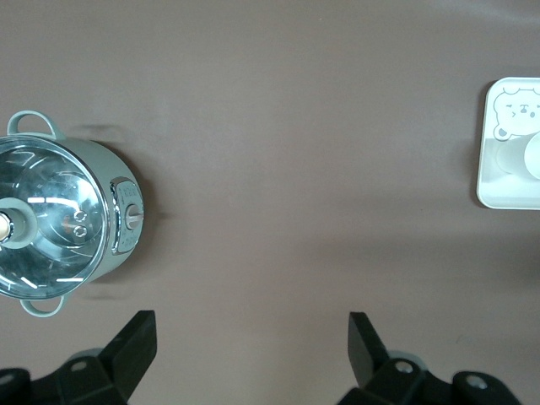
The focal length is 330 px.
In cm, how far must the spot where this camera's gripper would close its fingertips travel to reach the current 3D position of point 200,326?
50.3

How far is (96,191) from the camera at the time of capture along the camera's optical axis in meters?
0.463

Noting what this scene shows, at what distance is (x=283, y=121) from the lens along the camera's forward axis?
57.2 centimetres

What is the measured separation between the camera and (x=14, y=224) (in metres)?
0.422

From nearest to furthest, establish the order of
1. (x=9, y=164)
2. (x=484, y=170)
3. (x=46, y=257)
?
1. (x=9, y=164)
2. (x=46, y=257)
3. (x=484, y=170)

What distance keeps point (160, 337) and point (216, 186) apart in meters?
0.313

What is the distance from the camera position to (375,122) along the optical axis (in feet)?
1.861

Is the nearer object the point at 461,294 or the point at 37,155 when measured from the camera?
the point at 37,155

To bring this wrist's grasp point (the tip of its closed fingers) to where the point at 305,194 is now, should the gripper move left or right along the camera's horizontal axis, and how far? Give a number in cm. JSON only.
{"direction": "right", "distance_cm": 6.8}

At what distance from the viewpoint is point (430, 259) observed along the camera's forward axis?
1.943 ft

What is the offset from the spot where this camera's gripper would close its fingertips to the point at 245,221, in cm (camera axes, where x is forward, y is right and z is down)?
(43.1, -4.0, -3.4)

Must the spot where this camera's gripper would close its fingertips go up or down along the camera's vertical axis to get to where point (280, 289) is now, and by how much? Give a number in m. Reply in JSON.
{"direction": "down", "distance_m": 0.093}

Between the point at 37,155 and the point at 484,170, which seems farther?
the point at 484,170

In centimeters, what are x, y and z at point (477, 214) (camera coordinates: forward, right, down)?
(58.0, 36.7, 1.5)

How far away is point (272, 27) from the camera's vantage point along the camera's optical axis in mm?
554

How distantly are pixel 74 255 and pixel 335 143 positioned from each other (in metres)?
0.472

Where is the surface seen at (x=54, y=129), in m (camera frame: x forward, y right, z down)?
(0.470, -0.316, -0.111)

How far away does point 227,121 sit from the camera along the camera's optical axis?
1.887 feet

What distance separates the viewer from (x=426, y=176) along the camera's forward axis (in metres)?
0.575

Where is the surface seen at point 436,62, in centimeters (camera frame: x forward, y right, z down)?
(55.3, 27.9, -24.4)

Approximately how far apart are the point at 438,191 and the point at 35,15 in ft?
2.523

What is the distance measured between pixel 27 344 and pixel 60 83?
1.659 ft

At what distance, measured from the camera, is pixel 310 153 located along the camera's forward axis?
1.893 feet

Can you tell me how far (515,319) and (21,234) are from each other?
82.0cm

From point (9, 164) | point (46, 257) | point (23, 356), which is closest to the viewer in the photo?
point (9, 164)

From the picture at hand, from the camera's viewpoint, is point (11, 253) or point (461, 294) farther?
point (461, 294)

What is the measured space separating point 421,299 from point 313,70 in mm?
457
